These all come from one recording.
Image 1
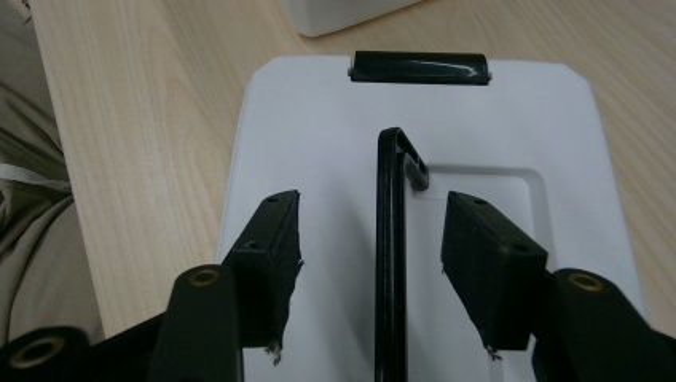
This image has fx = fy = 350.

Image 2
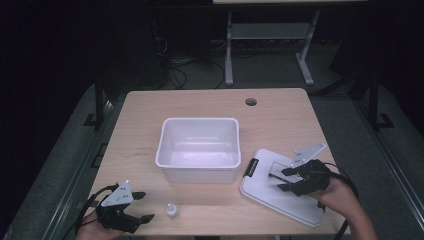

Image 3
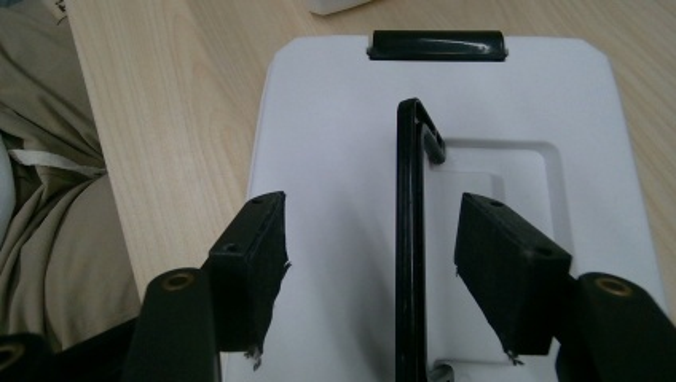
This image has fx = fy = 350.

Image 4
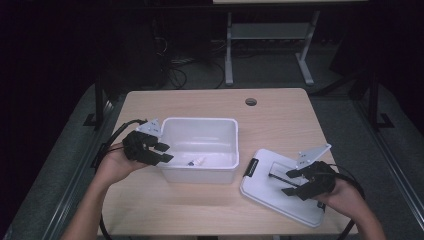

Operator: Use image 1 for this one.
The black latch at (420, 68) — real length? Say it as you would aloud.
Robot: seven centimetres
